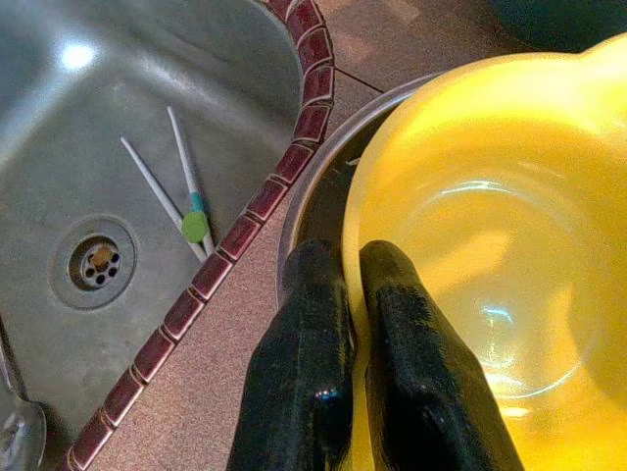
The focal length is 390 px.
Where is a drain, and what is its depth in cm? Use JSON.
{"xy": [94, 257], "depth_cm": 36.0}
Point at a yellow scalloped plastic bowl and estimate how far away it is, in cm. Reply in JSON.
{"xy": [493, 176], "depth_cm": 13.5}
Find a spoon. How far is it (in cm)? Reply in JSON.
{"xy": [23, 419], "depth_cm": 31.8}
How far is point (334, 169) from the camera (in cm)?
14.8
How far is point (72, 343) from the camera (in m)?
0.341
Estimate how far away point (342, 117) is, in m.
0.174
